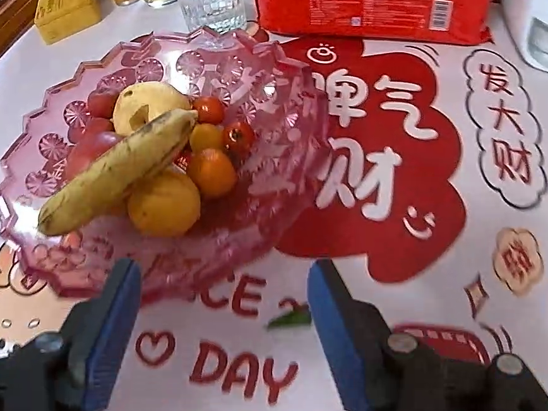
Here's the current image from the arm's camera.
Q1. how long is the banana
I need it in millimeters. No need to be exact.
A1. approximately 145 millimetres

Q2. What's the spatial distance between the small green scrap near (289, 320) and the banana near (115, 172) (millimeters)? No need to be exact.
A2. approximately 156 millimetres

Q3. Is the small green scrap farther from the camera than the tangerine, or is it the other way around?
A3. the tangerine

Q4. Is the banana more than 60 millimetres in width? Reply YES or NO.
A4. NO

